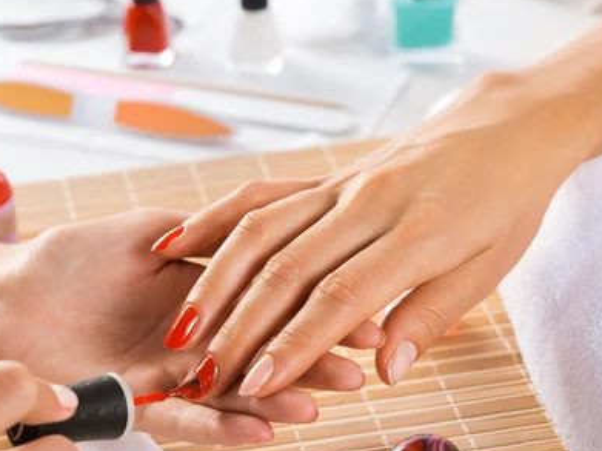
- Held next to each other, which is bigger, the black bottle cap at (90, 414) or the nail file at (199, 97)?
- The nail file, at its longest.
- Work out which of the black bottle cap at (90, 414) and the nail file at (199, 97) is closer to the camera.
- It looks like the black bottle cap is nearer.
